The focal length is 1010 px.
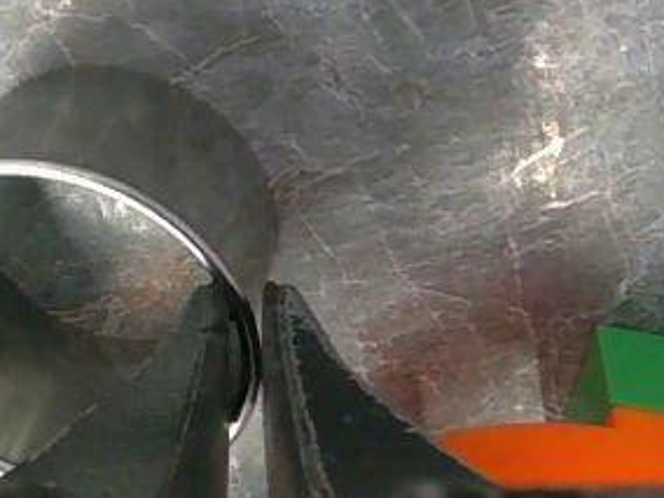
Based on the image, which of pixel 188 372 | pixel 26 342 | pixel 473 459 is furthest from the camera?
pixel 26 342

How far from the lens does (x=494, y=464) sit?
150mm

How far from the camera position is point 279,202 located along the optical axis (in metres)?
0.166

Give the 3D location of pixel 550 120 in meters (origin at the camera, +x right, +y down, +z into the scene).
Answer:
(0.033, -0.020, 0.154)

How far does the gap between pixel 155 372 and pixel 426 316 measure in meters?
0.079

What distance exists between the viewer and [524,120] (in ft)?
0.506

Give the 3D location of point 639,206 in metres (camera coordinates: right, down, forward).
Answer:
(0.047, -0.007, 0.161)

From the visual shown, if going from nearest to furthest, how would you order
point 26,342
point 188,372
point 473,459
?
1. point 188,372
2. point 473,459
3. point 26,342

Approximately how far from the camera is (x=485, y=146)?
0.157 metres

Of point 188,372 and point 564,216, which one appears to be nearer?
point 188,372

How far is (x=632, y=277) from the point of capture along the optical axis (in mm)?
168

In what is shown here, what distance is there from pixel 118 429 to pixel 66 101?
71 mm

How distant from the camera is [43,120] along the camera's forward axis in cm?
14.2

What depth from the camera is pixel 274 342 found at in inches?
4.70

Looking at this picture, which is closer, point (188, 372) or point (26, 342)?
point (188, 372)

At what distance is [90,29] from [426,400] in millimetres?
89

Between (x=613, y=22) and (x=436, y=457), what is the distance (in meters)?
0.082

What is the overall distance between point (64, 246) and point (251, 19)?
0.055m

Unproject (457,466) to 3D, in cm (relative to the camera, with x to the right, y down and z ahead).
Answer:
(1.0, 1.8, 8.5)

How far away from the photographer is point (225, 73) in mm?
154

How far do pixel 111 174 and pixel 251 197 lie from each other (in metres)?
0.029

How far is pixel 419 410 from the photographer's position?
18.8 cm
